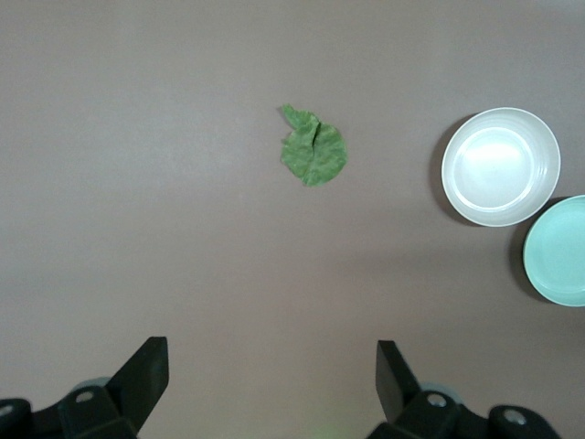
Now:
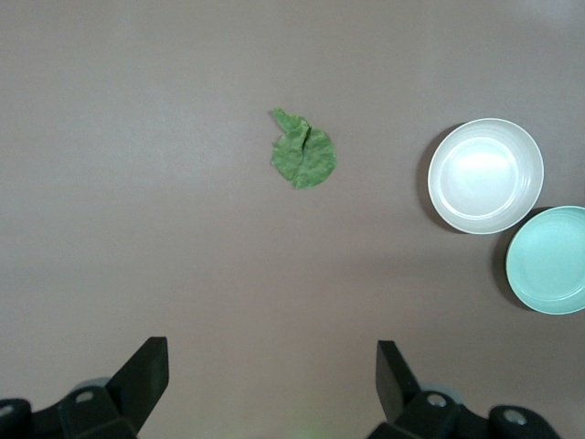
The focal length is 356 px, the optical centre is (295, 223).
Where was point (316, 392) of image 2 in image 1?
[333, 393]
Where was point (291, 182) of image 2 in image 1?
[301, 179]
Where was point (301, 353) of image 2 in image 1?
[316, 353]
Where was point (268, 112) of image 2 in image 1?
[277, 109]
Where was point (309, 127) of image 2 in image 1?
[319, 122]
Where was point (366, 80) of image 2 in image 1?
[375, 72]
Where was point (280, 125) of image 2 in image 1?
[289, 121]
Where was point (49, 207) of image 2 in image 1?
[57, 211]
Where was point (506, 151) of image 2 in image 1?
[521, 141]
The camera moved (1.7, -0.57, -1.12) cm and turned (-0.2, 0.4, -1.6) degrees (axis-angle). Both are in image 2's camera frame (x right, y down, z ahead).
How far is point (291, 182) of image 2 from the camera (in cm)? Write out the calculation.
Same point in image 1: (301, 179)
Lens distortion: small
Corrected for the turn = (301, 179) rotated by (0.2, -0.4, 1.6) degrees = (300, 178)
Shift in x = 300 - 291 = 9 px, too small to triangulate
Depth by eye ≈ 63.3 cm
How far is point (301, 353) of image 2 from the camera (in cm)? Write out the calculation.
Same point in image 1: (316, 353)
Lens distortion: small
Corrected for the turn = (316, 353) rotated by (0.2, -0.4, 1.6) degrees = (310, 352)
Shift in x = 310 - 301 = 9 px, too small to triangulate
Depth by eye ≈ 67.9 cm
